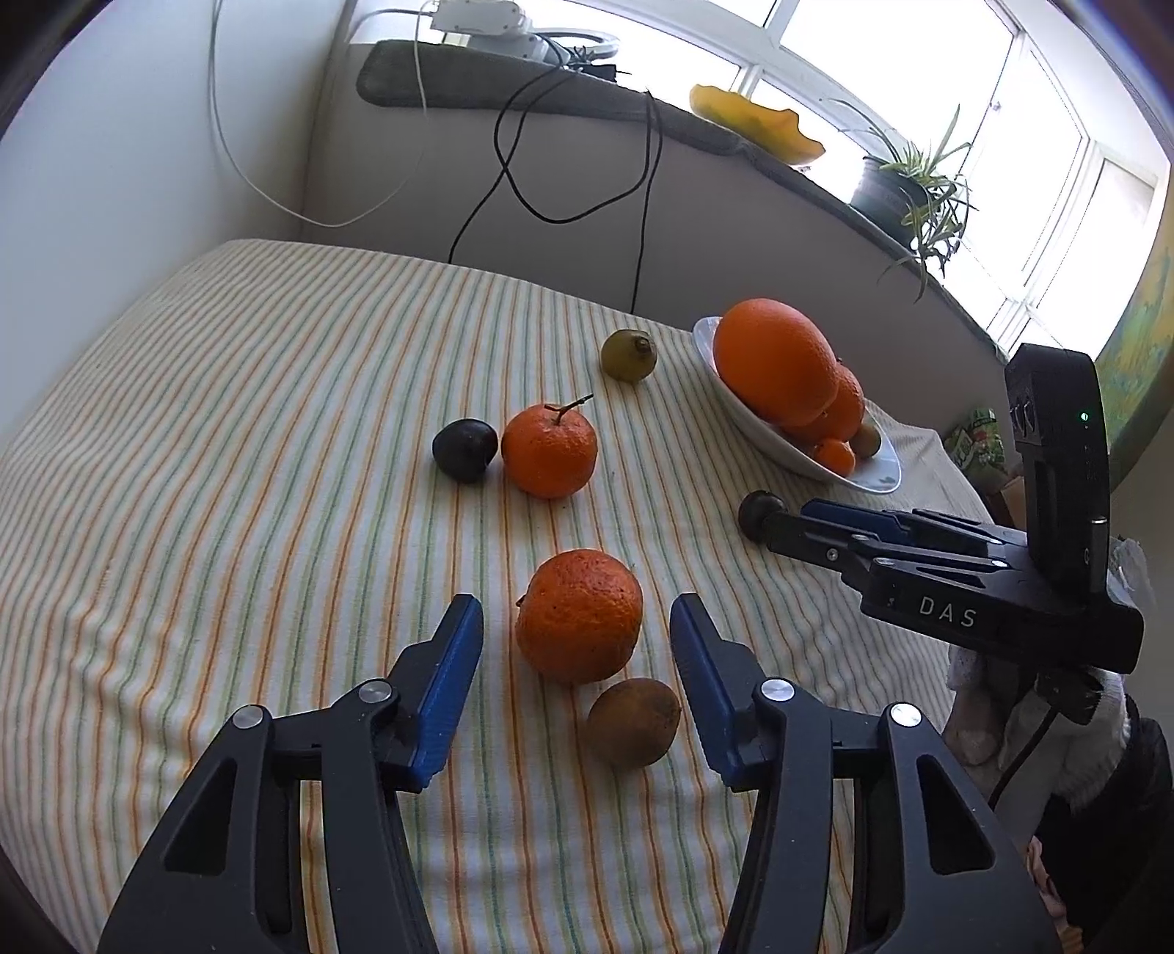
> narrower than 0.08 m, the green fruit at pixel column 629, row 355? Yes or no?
yes
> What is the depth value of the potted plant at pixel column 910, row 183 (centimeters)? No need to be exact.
37 cm
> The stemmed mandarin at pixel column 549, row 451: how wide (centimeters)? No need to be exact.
4 cm
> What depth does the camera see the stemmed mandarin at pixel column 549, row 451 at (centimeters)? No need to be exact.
16 cm
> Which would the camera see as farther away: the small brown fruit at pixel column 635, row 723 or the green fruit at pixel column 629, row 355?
the green fruit
